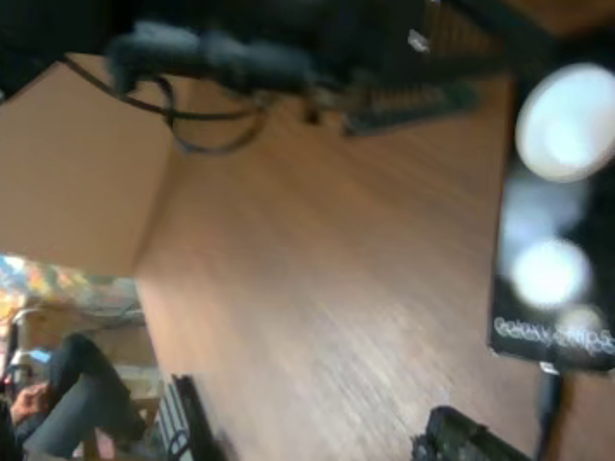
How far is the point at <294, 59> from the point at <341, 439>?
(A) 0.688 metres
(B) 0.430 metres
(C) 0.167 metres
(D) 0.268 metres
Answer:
D
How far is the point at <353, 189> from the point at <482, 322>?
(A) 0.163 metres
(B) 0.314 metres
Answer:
A
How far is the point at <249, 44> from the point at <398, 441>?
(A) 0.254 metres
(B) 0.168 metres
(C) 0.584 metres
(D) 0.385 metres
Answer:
A
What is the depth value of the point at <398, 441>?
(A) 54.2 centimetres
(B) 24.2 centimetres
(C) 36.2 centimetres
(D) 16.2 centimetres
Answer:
C
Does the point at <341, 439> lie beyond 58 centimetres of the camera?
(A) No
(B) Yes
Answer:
A
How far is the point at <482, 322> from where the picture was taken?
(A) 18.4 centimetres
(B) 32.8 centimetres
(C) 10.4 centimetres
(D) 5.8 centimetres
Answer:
B
